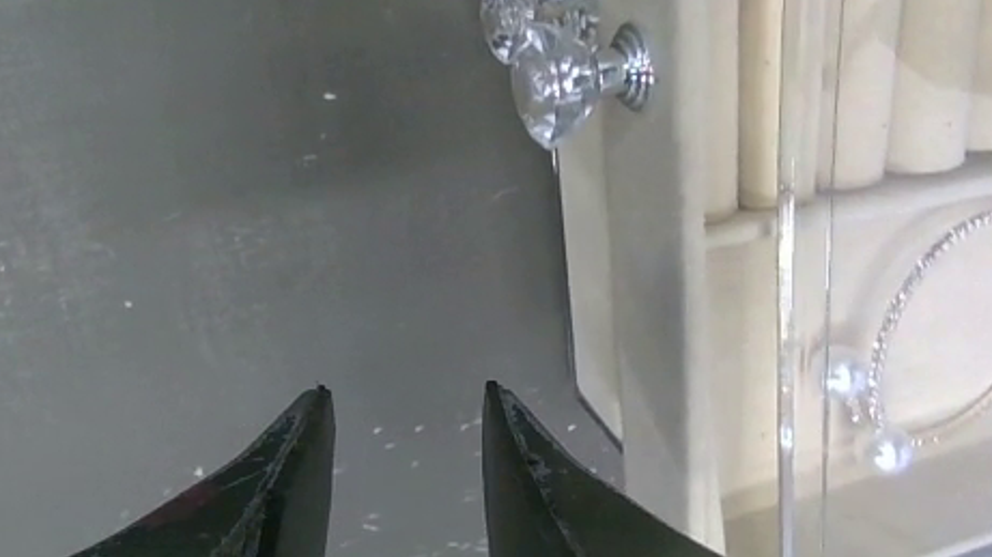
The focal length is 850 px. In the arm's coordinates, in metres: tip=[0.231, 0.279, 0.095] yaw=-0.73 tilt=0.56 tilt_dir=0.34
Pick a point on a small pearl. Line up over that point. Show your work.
Small pearl: pixel (891, 446)
Going straight down, the gripper lands at: (323, 254)
Gap right in the image ≈ 0.113 m
Gap up in the image ≈ -0.027 m
Image right, in the arm's axes = (cos(yaw), sin(yaw)) = (cos(-0.73), sin(-0.73)) = (0.745, -0.667)
Image up, in the arm's axes = (-sin(yaw), cos(yaw)) = (0.667, 0.745)
Move = gap right * image right + gap up * image up = 0.113 * (0.745, -0.667) + (-0.027) * (0.667, 0.745) = (0.066, -0.095) m
Target = tip + move = (0.231, 0.279) + (0.066, -0.095) = (0.297, 0.184) m
Distance to move = sqrt(0.066^2 + (-0.095)^2) = 0.116 m
Lined up before the move (within 0.02 m)? 0.116 >= 0.02, so no
